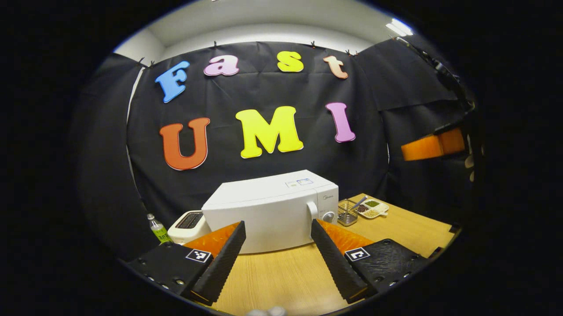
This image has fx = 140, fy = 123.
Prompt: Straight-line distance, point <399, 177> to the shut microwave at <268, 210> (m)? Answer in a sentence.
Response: The Euclidean distance from point <399, 177> to the shut microwave at <268, 210> measures 0.920m.

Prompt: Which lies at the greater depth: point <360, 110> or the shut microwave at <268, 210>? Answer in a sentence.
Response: Ranking point <360, 110> and the shut microwave at <268, 210> by depth, the farther comes out as point <360, 110>.

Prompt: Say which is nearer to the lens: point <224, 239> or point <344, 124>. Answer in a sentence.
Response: Depth-wise, of point <224, 239> and point <344, 124>, the nearer is point <224, 239>.

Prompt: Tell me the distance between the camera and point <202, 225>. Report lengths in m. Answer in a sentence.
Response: The distance between the lens and point <202, 225> is 0.350m.

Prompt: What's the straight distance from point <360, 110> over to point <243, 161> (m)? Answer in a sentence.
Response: The vector from point <360, 110> to point <243, 161> has a length of 0.827m.

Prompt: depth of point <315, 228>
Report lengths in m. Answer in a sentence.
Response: Measured from the camera, point <315, 228> is 0.131m away.

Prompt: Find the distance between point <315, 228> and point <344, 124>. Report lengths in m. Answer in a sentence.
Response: The direct distance between point <315, 228> and point <344, 124> works out to 0.784m.

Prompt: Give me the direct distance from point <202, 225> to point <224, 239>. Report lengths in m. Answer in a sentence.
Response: A string stretched from point <202, 225> to point <224, 239> would measure 0.354m.

